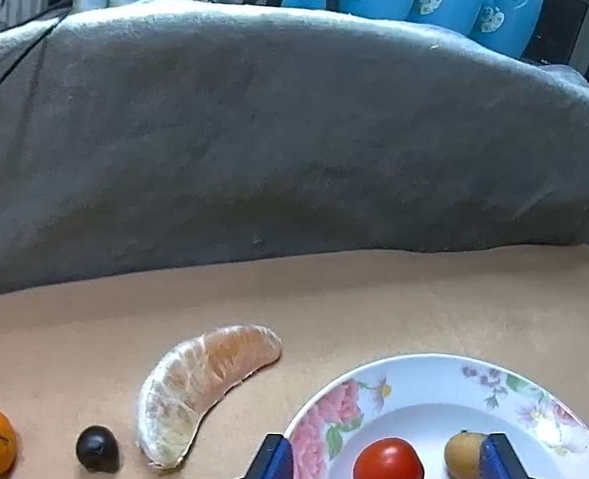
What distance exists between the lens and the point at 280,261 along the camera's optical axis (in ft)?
1.112

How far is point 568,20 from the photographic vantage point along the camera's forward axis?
41.80 inches

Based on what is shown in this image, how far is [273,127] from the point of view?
0.931 ft

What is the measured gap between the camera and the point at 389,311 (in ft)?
0.978

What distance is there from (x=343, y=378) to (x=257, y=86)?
0.187 metres

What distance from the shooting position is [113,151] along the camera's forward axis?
0.261 meters

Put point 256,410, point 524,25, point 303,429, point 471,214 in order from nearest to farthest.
1. point 303,429
2. point 256,410
3. point 471,214
4. point 524,25

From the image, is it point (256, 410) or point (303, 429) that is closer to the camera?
point (303, 429)

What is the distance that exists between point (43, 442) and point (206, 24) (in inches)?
9.87

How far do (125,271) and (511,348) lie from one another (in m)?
0.295

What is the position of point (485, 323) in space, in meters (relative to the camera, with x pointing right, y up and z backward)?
(0.143, -0.061, -0.293)

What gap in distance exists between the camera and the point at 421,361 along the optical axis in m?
0.218

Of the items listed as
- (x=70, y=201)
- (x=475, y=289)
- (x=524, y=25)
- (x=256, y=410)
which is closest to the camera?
(x=256, y=410)

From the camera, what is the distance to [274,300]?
0.300m

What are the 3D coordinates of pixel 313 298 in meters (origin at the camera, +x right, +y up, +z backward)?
(0.014, -0.042, -0.304)

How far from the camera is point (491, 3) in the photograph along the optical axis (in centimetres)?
51.2

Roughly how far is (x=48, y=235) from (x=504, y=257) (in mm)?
397

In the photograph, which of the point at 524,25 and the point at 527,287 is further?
the point at 524,25

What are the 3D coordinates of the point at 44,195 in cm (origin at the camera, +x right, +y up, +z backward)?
(-17.5, 4.0, -26.1)

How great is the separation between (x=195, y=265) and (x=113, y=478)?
17.9cm

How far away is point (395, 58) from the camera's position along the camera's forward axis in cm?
27.5

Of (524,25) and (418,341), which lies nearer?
(418,341)

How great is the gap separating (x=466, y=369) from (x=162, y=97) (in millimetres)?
247
